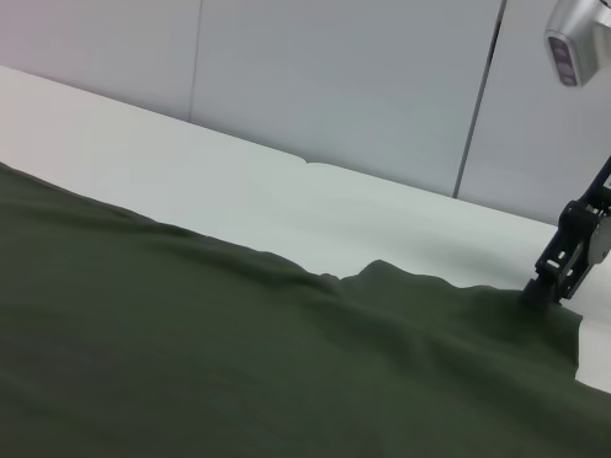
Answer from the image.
pixel [270, 342]-pixel [397, 150] closer to camera	pixel [270, 342]
nearer of pixel [36, 320] and pixel [59, 99]	pixel [36, 320]
pixel [535, 129] depth value	0.843 m
pixel [383, 4] range from camera	0.878 m
pixel [40, 174] camera distance	0.739 m
point-to-point distance pixel [383, 4]–pixel [36, 320]	0.576 m
